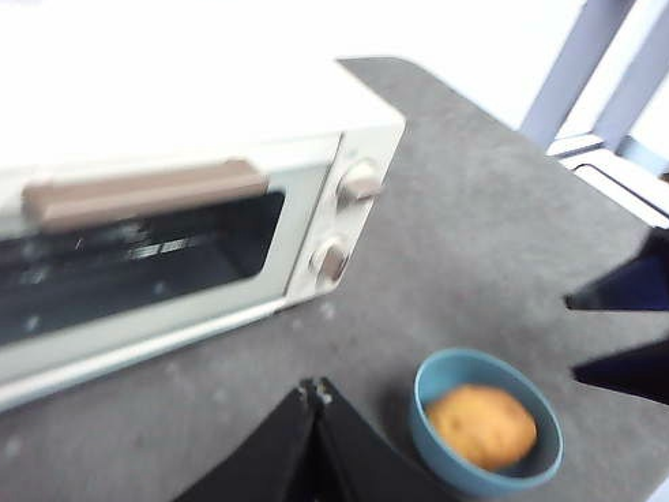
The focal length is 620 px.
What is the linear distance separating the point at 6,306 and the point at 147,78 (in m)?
0.168

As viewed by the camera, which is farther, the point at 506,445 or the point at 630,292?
the point at 506,445

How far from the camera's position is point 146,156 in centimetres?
34.6

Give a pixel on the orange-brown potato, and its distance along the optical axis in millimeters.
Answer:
[481,426], 471 millimeters

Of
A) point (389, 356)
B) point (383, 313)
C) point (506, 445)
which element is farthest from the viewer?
point (383, 313)

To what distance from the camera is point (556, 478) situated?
52.7cm

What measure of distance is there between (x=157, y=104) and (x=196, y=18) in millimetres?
160

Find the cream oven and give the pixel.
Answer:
[101, 232]

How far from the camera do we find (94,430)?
425 millimetres

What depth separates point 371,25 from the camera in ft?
3.769

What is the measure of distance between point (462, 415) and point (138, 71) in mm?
341

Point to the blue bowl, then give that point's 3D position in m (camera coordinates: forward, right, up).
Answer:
(429, 408), at (0.495, 0.076, -0.127)

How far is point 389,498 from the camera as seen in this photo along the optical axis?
8.1cm

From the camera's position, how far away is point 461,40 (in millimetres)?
1376

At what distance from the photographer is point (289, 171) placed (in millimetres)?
434

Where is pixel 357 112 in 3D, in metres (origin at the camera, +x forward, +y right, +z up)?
(0.460, 0.017, 0.102)

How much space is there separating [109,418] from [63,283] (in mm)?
119

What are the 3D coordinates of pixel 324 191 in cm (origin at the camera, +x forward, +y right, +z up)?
(47.3, -0.7, 4.5)

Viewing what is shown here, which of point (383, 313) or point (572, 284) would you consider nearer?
point (383, 313)

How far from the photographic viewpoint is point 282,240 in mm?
484
